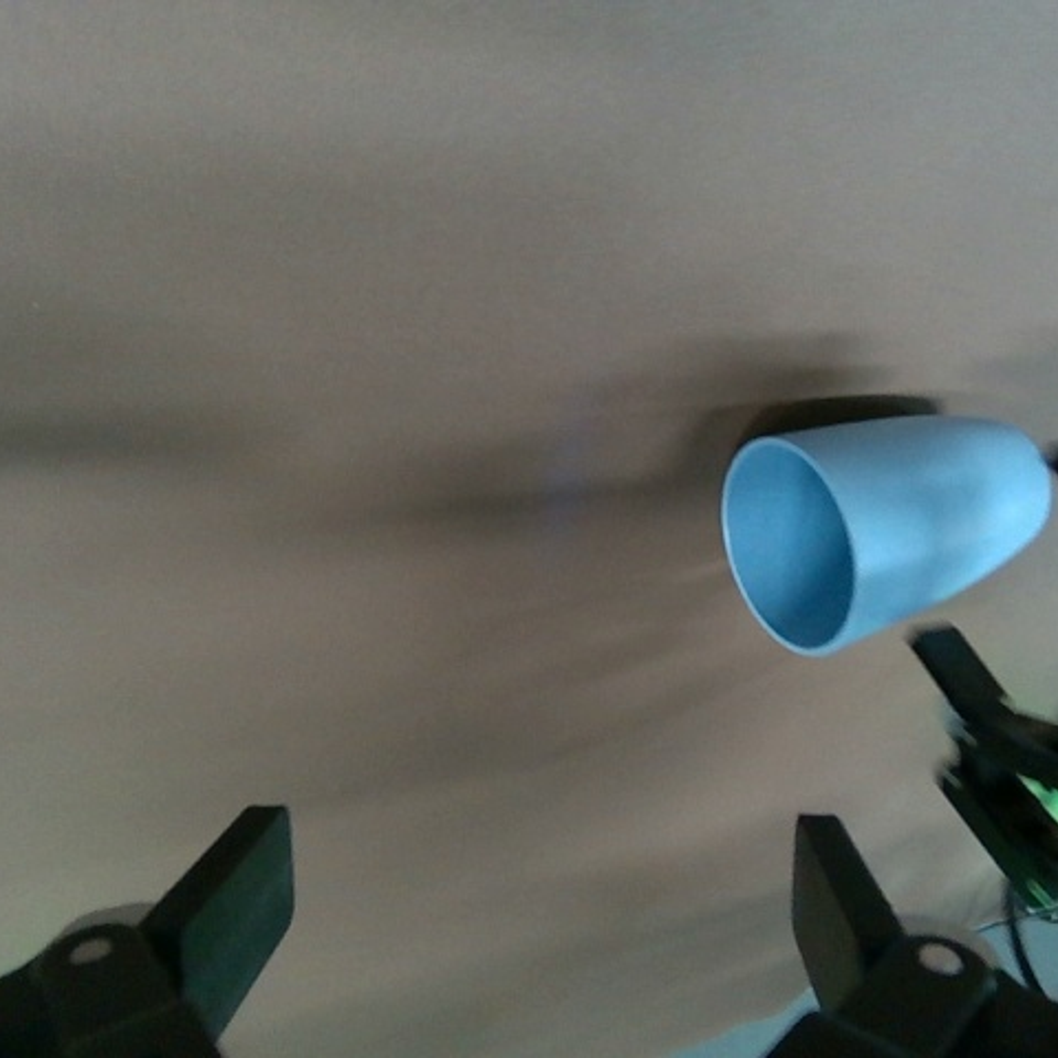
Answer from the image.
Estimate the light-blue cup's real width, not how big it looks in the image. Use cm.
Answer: About 6.7 cm.
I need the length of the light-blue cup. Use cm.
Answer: About 11.7 cm.
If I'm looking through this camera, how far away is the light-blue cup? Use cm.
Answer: About 25.5 cm.
